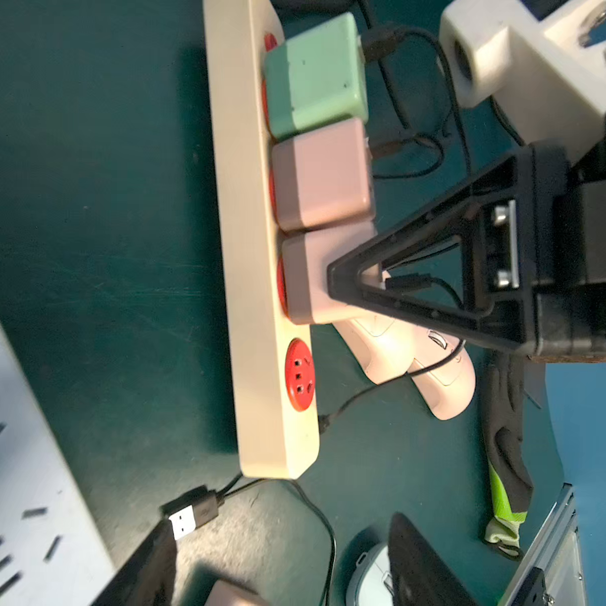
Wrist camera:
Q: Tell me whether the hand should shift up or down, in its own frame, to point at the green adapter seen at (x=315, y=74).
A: Up
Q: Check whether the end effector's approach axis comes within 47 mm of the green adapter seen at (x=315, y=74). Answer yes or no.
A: No
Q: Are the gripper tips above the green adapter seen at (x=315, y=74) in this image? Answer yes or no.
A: No
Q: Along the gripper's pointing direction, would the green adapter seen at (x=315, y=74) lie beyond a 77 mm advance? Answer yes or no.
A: Yes
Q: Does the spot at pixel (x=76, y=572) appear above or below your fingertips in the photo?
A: Below
